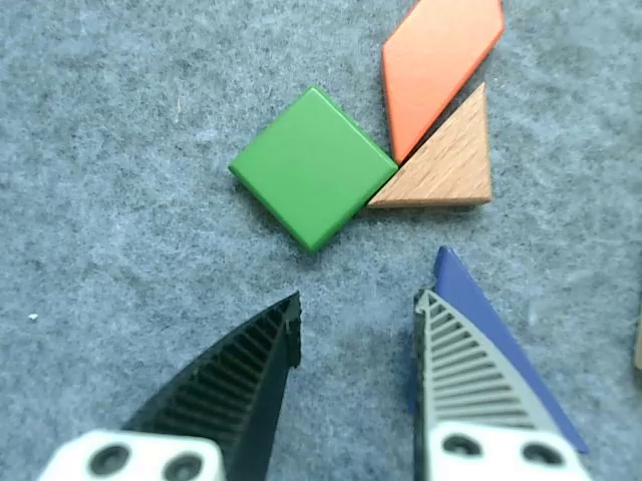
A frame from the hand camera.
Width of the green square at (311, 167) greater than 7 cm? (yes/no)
No.
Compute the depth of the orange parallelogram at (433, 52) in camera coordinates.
Somewhere near 13.0 cm.
